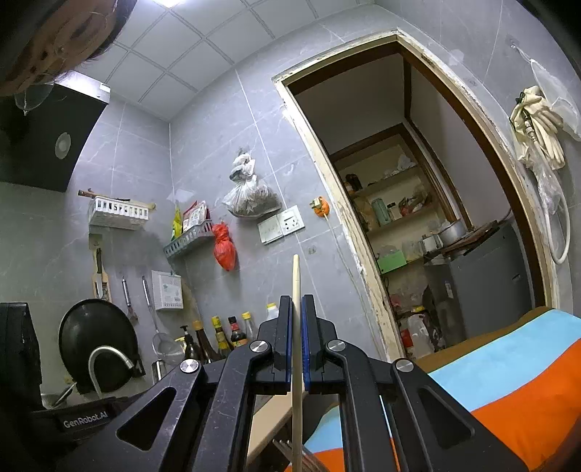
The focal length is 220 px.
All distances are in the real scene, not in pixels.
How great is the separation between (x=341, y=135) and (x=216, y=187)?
56.74 inches

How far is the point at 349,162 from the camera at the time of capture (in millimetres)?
2062

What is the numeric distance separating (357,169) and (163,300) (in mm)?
1990

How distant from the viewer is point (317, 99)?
1360 millimetres

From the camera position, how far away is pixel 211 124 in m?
1.021

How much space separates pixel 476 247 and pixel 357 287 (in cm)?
71.3

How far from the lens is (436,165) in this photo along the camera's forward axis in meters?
1.537

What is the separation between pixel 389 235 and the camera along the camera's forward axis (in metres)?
1.902

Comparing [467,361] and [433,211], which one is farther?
[433,211]

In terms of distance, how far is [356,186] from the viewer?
1.981 m

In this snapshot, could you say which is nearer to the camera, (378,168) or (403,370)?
(403,370)

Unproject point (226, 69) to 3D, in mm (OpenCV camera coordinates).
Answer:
(-404, -1085, 1019)

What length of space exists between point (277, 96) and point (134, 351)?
3.926ft

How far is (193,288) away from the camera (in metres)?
0.968

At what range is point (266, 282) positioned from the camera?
81.7 centimetres

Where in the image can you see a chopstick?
(296, 290)

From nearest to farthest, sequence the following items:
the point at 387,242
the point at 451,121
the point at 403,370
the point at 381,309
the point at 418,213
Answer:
the point at 403,370 < the point at 381,309 < the point at 451,121 < the point at 418,213 < the point at 387,242

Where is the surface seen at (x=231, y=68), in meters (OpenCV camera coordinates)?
(-0.379, -1.097, 1.025)
